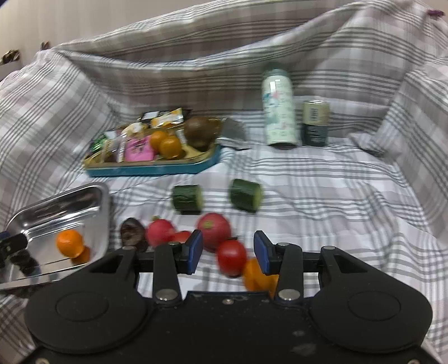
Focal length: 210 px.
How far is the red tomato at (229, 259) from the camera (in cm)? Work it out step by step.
Physical size ≈ 3.1 cm
Endpoints: (217, 264), (247, 253)
Size in pixels = √((247 − 217)² + (264 − 253)²) = 32 px
Distance from the camera = focal length × physical size ÷ size in pixels = 210 × 3.1 ÷ 32 = 20.3 cm
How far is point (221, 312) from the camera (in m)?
0.050
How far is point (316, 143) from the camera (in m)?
0.394
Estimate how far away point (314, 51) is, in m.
0.351
